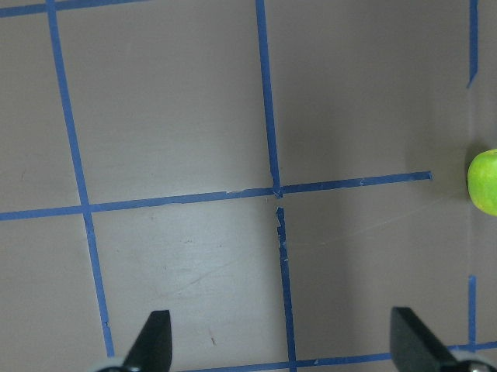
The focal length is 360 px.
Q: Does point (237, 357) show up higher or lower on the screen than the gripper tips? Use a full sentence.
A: In the image, point (237, 357) appears lower than the gripper tips.
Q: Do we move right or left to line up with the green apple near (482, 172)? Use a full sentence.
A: The green apple near (482, 172) lies to the gripper's right.
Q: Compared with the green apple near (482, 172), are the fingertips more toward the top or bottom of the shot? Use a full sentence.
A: The fingertips are closer to the bottom edge than the green apple near (482, 172).
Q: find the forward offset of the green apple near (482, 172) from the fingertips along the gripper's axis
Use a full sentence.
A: Along the gripper's pointing direction, the green apple near (482, 172) lies ahead of the fingertips by 251 millimetres.
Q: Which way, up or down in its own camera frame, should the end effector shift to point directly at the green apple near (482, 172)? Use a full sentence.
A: For pointing at the green apple near (482, 172), the required shift in the wrist image is up.
